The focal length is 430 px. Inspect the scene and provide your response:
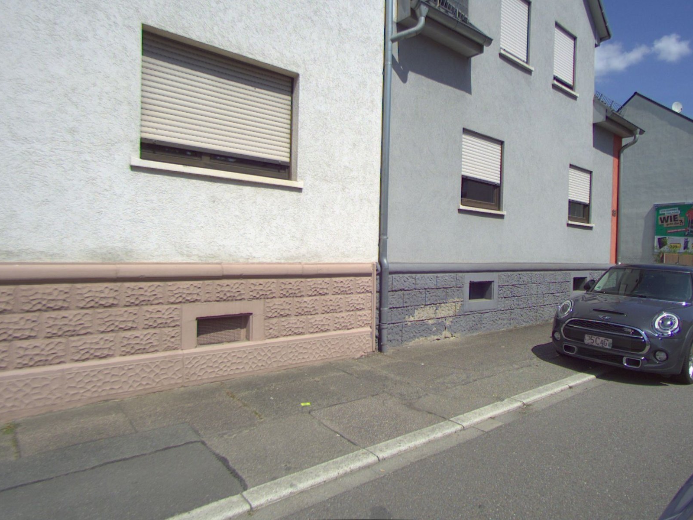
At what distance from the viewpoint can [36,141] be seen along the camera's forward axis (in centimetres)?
384

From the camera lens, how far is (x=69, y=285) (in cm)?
397

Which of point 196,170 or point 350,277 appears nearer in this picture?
point 196,170

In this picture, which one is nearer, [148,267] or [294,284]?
[148,267]

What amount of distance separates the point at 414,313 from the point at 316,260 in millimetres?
1936

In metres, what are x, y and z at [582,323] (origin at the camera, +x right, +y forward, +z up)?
(3.19, 5.66, -0.82)

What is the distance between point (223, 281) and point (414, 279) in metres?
2.99

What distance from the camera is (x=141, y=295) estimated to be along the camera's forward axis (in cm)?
431

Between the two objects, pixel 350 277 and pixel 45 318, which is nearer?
pixel 45 318

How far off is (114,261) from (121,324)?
23.1 inches

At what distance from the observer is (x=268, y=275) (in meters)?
5.12

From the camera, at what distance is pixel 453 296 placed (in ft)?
23.5

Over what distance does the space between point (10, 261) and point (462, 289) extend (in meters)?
6.01

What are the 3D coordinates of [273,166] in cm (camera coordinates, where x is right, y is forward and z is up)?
(-95, 568, 118)

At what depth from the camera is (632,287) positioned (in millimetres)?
7260

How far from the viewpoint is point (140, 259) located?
434cm

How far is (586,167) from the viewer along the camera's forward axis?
10143mm

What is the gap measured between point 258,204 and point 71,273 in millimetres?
1959

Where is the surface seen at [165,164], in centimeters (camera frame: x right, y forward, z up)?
(-182, 441, 92)

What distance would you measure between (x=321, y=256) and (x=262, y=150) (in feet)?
4.79

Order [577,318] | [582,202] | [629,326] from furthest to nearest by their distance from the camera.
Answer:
[582,202] > [577,318] > [629,326]

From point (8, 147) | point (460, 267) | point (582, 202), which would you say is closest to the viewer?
point (8, 147)

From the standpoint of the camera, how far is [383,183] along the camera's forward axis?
6160 millimetres
